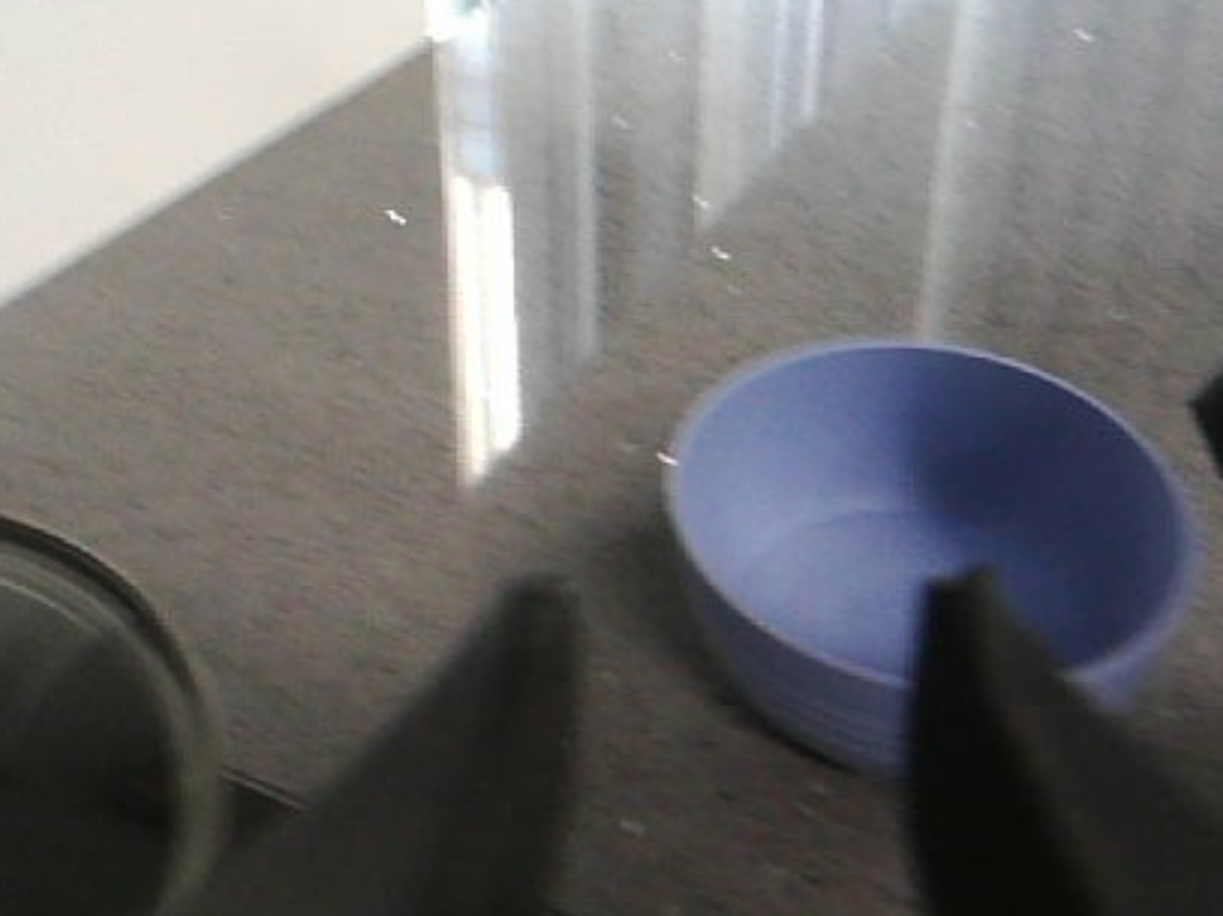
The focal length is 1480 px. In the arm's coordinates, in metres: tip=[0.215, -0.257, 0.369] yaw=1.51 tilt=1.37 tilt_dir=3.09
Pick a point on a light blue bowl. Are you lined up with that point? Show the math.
Light blue bowl: at (848, 473)
Spot straight below the gripper: below the image
Gap right in the image ≈ 0.035 m
Gap up in the image ≈ 0.290 m
Image right, in the arm's axes = (cos(yaw), sin(yaw)) = (cos(1.51), sin(1.51)) = (0.061, 0.998)
Image up, in the arm's axes = (-sin(yaw), cos(yaw)) = (-0.998, 0.061)
Move = gap right * image right + gap up * image up = 0.035 * (0.061, 0.998) + 0.290 * (-0.998, 0.061) = (-0.287, 0.053) m
Target = tip + move = (0.215, -0.257) + (-0.287, 0.053) = (-0.072, -0.204) m
Length of the move = sqrt((-0.287)^2 + 0.053^2) = 0.292 m
Lined up (within 0.02 m)? 0.292 >= 0.02, so no
